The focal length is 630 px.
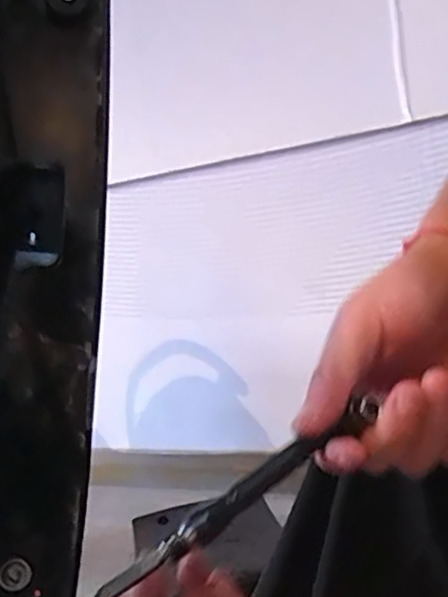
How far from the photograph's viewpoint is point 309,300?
124.0 centimetres

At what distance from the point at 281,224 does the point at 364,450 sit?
96.7 centimetres

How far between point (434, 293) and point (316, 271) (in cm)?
95.1

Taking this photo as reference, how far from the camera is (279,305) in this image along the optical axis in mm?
1235

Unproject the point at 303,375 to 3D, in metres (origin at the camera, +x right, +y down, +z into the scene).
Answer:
(0.159, 0.155, 1.255)

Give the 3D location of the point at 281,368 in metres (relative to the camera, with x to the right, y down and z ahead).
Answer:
(0.116, 0.140, 1.255)

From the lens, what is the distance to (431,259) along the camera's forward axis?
29.2cm

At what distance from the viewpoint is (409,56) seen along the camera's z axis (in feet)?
3.63

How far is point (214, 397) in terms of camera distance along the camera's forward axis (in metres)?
1.25

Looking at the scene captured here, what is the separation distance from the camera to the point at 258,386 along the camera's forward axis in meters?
1.26

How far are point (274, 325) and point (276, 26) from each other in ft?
1.86

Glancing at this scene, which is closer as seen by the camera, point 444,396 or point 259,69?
point 444,396

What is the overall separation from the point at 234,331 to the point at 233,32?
56.4 cm

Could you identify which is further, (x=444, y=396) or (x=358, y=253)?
(x=358, y=253)

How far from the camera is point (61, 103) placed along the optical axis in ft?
0.79

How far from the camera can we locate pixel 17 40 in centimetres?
24.3

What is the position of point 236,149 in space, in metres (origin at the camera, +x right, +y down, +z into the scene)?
(0.024, -0.294, 1.256)

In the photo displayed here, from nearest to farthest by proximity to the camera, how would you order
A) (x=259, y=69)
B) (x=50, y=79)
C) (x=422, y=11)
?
1. (x=50, y=79)
2. (x=422, y=11)
3. (x=259, y=69)

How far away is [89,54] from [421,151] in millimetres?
1006

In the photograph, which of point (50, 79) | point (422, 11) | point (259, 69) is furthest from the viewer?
point (259, 69)

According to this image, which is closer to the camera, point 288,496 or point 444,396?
point 444,396

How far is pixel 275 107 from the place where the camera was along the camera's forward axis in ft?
4.09

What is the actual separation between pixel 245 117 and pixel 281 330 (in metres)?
0.42
